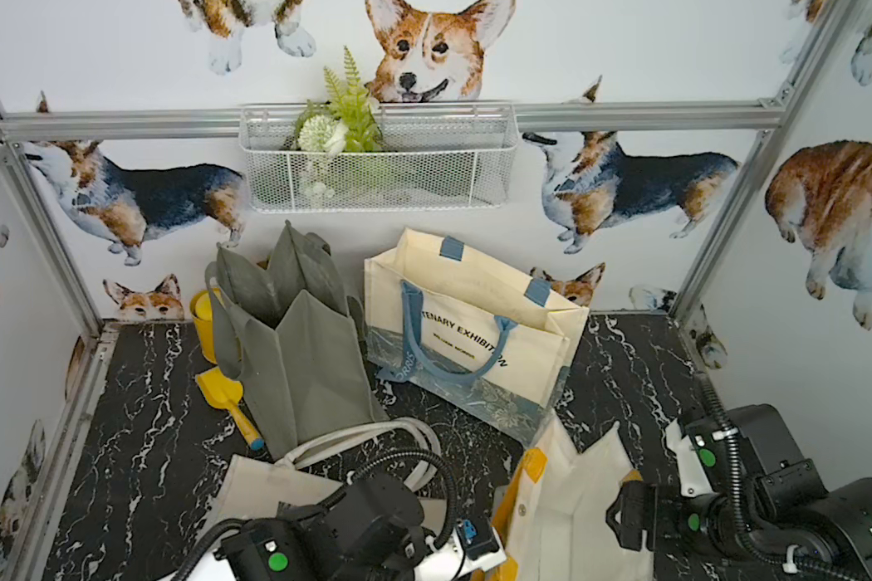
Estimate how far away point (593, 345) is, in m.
1.203
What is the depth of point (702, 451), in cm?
51.0
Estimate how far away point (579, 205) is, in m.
1.103
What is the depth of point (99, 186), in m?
1.041
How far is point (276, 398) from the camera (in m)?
0.916
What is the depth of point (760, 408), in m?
0.488
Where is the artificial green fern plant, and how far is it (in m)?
(345, 122), 0.834 m
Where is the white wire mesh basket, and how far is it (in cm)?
(430, 155), 86.0 cm
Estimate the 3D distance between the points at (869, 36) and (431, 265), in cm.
65.4
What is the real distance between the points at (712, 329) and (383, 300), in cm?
66.8
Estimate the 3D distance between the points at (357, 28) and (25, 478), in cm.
87.3
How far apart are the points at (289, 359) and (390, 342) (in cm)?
29.3
